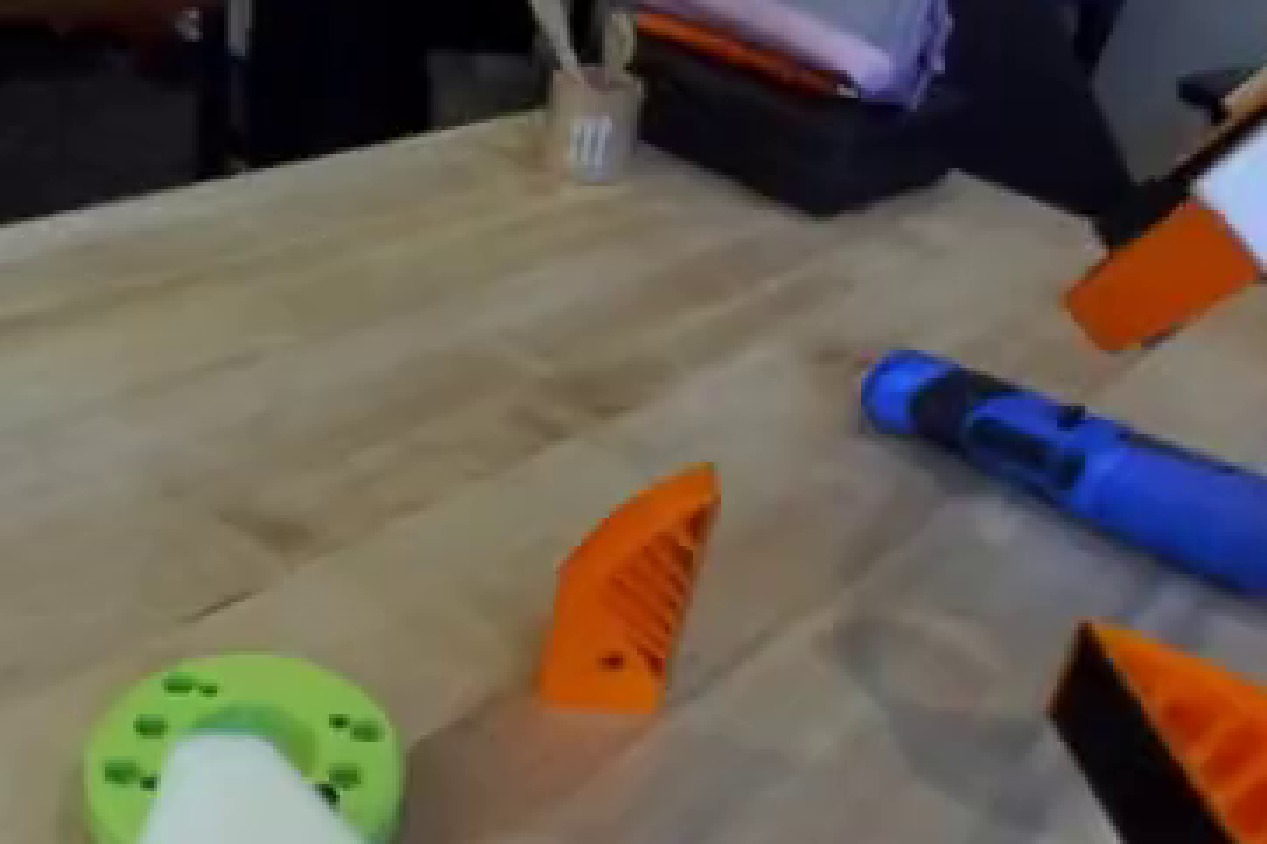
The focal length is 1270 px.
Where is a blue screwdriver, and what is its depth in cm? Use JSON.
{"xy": [1114, 485], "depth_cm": 53.2}
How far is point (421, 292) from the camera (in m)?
0.654
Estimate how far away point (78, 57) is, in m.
3.351
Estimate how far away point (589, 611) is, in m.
0.394
